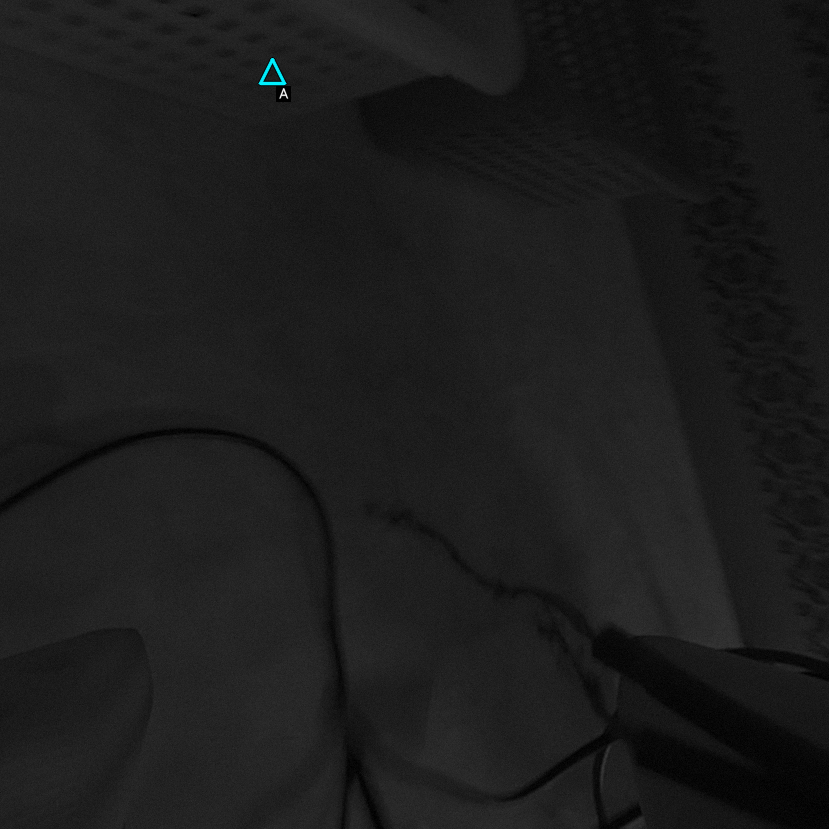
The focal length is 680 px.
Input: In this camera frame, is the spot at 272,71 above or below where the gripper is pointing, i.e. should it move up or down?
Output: Up.
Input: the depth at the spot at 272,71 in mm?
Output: ~225 millimeters.
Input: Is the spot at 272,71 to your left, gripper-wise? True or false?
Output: True.
